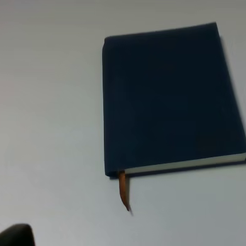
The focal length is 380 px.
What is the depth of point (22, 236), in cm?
11.3
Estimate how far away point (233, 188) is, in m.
0.405
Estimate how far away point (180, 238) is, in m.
0.375
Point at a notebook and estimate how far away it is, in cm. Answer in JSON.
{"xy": [166, 101], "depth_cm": 44.9}
